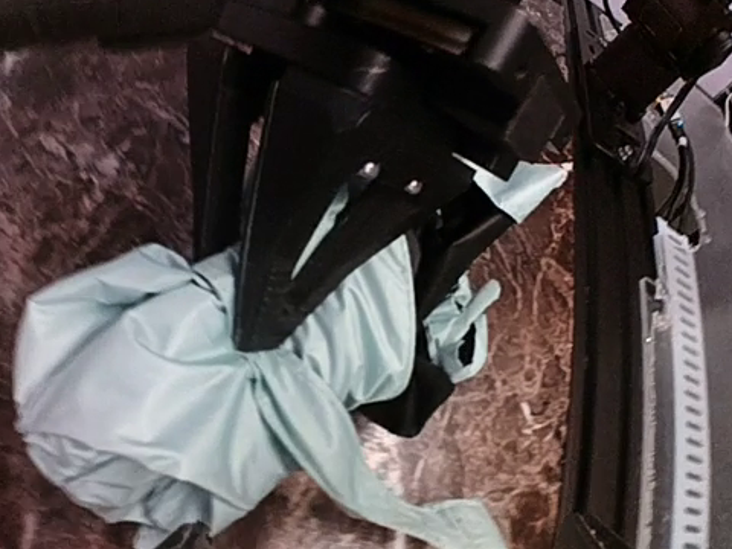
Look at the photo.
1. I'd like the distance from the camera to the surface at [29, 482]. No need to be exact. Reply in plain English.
Somewhere near 14cm.
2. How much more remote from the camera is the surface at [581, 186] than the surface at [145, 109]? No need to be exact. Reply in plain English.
My estimate is 11cm.
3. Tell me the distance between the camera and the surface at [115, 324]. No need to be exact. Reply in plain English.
Looks like 12cm.
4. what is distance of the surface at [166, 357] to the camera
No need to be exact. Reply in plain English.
Estimated at 12cm.
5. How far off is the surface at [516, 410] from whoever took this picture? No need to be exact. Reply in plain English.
The camera is 23cm from the surface at [516, 410].
